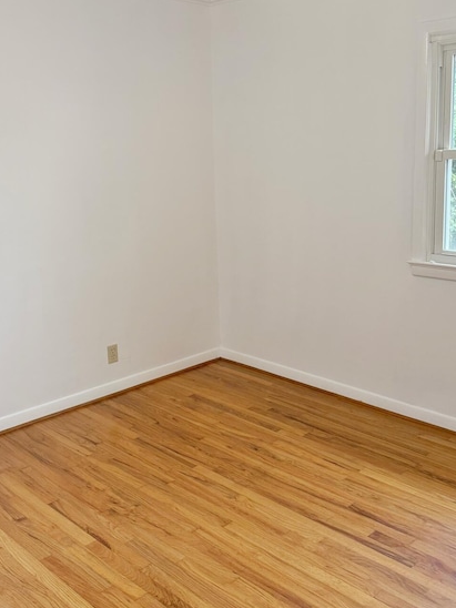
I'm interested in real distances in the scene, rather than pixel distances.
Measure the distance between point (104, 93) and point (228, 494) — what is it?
236 cm

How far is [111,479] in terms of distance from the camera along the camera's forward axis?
3209mm

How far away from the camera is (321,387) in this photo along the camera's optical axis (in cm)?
421

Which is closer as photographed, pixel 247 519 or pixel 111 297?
pixel 247 519

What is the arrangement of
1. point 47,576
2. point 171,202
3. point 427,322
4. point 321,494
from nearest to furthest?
point 47,576, point 321,494, point 427,322, point 171,202

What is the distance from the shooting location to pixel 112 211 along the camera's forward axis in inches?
158

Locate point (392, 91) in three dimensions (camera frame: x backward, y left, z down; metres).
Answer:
(-3.48, -0.88, -1.14)

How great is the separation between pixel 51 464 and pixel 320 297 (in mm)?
1829

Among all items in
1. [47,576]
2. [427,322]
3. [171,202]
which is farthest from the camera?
[171,202]

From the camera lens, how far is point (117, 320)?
4.16 metres

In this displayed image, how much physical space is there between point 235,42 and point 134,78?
2.39 feet

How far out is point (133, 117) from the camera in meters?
4.01

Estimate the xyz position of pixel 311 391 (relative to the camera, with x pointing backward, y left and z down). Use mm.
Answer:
(-4210, -523, 543)

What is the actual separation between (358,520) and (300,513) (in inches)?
9.7

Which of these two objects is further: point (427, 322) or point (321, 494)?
point (427, 322)

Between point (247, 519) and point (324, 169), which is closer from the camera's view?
point (247, 519)

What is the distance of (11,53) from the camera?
135 inches

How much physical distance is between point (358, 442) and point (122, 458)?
1224 millimetres

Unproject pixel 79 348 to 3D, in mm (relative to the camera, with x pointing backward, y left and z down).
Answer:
(-4011, 894, 266)

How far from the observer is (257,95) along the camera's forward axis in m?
4.13

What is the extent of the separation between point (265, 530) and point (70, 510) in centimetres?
86

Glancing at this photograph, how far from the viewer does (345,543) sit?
8.80ft

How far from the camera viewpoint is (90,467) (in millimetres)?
3327
